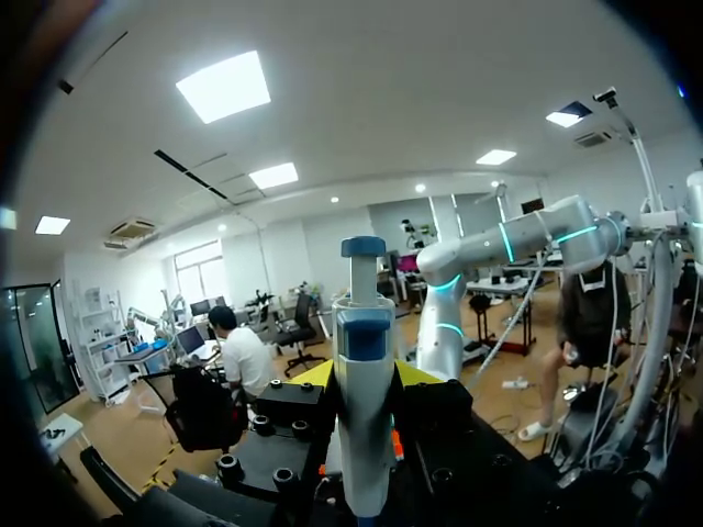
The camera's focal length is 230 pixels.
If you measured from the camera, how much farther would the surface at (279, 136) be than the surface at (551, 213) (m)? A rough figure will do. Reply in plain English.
By about 1.5 metres.
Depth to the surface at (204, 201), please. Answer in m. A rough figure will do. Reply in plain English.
2.8 metres from the camera.
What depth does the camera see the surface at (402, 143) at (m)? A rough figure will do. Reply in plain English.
Depth: 2.7 metres.
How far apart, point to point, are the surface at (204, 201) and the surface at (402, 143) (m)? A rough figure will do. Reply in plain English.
2.9 metres or so.
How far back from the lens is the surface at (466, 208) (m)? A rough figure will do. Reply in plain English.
Looks like 5.8 metres.
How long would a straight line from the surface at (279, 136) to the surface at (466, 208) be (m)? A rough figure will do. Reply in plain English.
Estimated: 5.4 metres.
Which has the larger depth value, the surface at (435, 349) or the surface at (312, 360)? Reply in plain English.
The more distant is the surface at (312, 360).
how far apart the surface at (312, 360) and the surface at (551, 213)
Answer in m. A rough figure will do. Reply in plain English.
Best guess: 3.1 metres.
